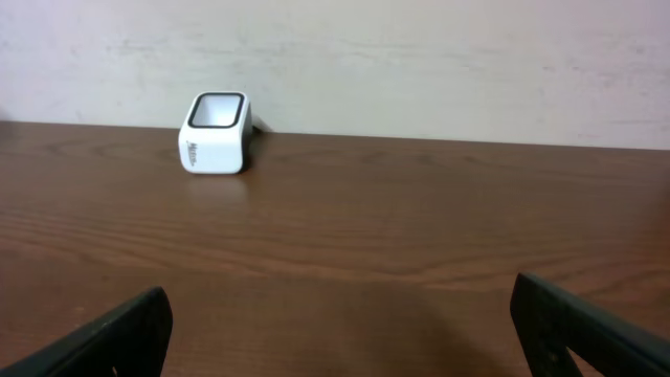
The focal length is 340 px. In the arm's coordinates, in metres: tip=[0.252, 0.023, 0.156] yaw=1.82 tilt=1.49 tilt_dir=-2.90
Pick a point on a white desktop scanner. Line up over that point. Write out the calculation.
White desktop scanner: pixel (215, 132)
Spot straight below the gripper: below the picture
Gap right in the picture ≈ -0.161 m
Gap up in the picture ≈ 0.375 m
Picture right, in the arm's axes = (cos(yaw), sin(yaw)) = (cos(1.82), sin(1.82)) = (-0.247, 0.969)
Picture up, in the arm's axes = (-sin(yaw), cos(yaw)) = (-0.969, -0.247)
Move = gap right · picture right + gap up · picture up = -0.161 · (-0.247, 0.969) + 0.375 · (-0.969, -0.247) = (-0.324, -0.249) m
Target = tip + move = (0.252, 0.023) + (-0.324, -0.249) = (-0.072, -0.226) m
Length of the move = √((-0.324)² + (-0.249)²) = 0.409 m
Lined up before the move (within 0.02 m)? 0.409 ≥ 0.02, so no
